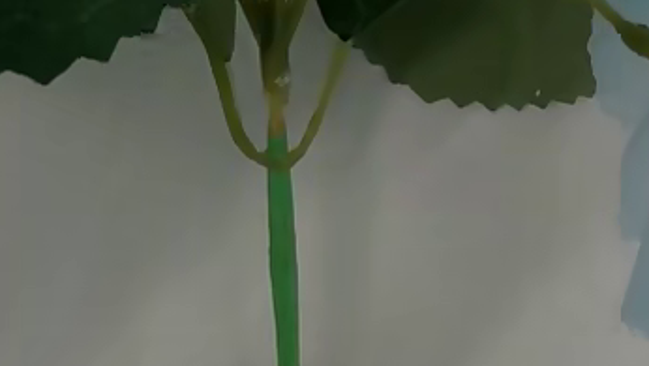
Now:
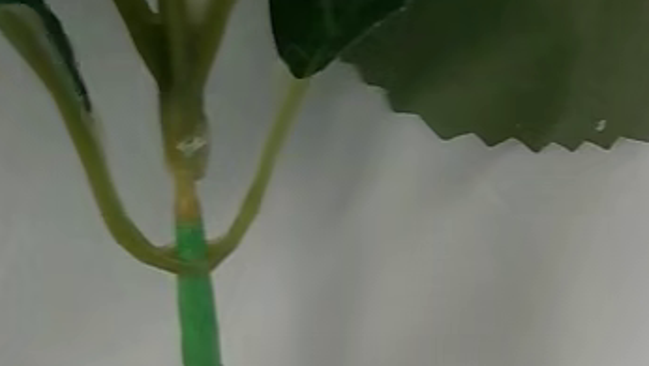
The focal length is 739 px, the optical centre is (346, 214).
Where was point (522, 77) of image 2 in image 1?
[481, 57]
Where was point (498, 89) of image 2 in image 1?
[464, 66]
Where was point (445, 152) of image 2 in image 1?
[429, 113]
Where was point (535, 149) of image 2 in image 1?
[492, 109]
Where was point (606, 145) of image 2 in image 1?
[543, 106]
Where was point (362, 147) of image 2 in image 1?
[370, 109]
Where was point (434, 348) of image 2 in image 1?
[426, 262]
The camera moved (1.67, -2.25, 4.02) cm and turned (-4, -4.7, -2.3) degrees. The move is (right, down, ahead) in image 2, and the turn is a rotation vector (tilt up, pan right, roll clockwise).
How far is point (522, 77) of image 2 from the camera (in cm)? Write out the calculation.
Same point in image 1: (481, 57)
Lens distortion: small
Corrected for the turn = (481, 57) rotated by (4, 4.7, 2.3) degrees = (555, 6)
Disparity in y = 6 − 77 = -71 px
Pixels from centre = 6 − 214 = -208 px
Depth = (focal length × move down − pixels from centre × move ahead) ÷ disparity = (739 × (-2.25) − (-208) × 4.02) ÷ (-71) = (-1662.75 − (-836.16)) ÷ (-71) = -826.59 ÷ (-71) = 11.6 cm
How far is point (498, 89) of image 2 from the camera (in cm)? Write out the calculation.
Same point in image 1: (464, 66)
Lens distortion: small
Corrected for the turn = (464, 66) rotated by (4, 4.7, 2.3) degrees = (537, 15)
Disparity in y = 15 − 89 = -74 px
Pixels from centre = 15 − 214 = -199 px
Depth = (focal length × move down − pixels from centre × move ahead) ÷ disparity = (739 × (-2.25) − (-199) × 4.02) ÷ (-74) = (-1662.75 − (-799.98)) ÷ (-74) = -862.77 ÷ (-74) = 11.7 cm
